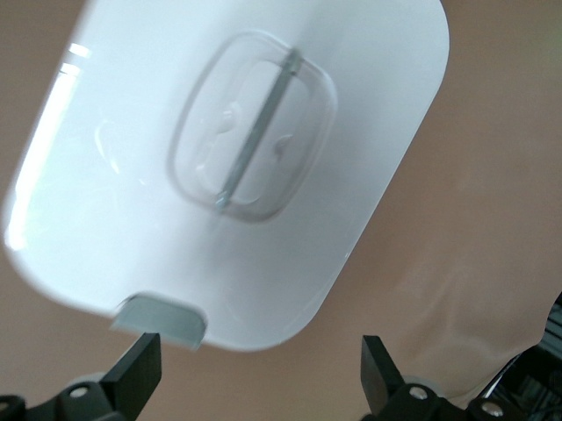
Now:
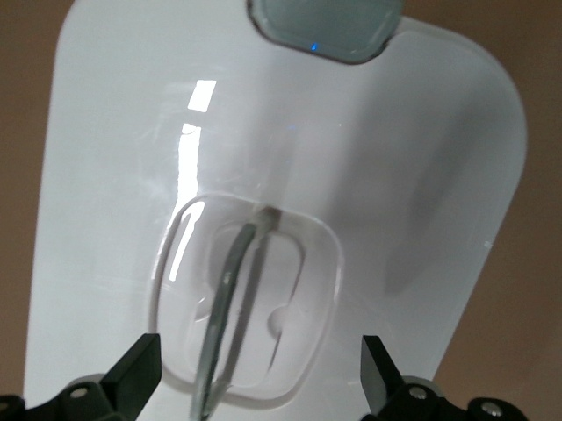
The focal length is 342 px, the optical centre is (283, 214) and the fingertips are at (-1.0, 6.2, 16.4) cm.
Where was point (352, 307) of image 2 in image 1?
[334, 146]
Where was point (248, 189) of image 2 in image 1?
[285, 36]
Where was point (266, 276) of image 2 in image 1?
[282, 109]
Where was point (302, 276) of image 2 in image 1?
[306, 115]
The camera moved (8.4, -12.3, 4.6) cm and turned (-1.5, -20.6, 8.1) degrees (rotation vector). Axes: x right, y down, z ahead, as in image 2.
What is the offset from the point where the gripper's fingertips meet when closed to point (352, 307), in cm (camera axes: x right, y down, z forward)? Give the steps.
Same point in image 1: (334, 146)
Lens distortion: small
Without the rotation = (334, 146) rotated by (1.5, 20.6, -8.1) degrees = (461, 110)
Shift in y = 110 - 307 = -197 px
Pixels from centre = 110 - 214 = -104 px
Depth = (focal length * move down - pixels from centre * move ahead) / shift = (342 * (-12.3) - (-104) * 4.6) / (-197) = (-4206.6 - (-478.4)) / (-197) = -3728.2 / (-197) = 18.9 cm
Right of the camera = (x - centre x) * depth / focal length = (352 - 283) * 18.9 / 342 = 3.8 cm
Down from the camera = (y - centre y) * depth / focal length = (307 - 214) * 18.9 / 342 = 5.1 cm
Offset = (right, down, depth) - fingertips = (3.8, 5.1, 18.9) - (-1.0, 6.2, 16.4) = (4.8, -1.1, 2.5) cm
Would the fingertips close on that exact spot? no
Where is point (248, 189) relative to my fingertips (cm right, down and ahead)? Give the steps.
Same point in image 1: (285, 36)
Lens distortion: small
Without the rotation = (285, 36) rotated by (1.5, 20.6, -8.1) degrees = (386, 6)
Shift in y = 6 - 189 = -183 px
Pixels from centre = 6 - 214 = -208 px
Depth = (focal length * move down - pixels from centre * move ahead) / shift = (342 * (-12.3) - (-208) * 4.6) / (-183) = (-4206.6 - (-956.8)) / (-183) = -3249.8 / (-183) = 17.8 cm
Right of the camera = (x - centre x) * depth / focal length = (248 - 283) * 17.8 / 342 = -1.8 cm
Down from the camera = (y - centre y) * depth / focal length = (189 - 214) * 17.8 / 342 = -1.3 cm
Offset = (right, down, depth) - fingertips = (-1.8, -1.3, 17.8) - (-1.0, 6.2, 16.4) = (-0.8, -7.5, 1.4) cm
Would the fingertips close on that exact spot? no
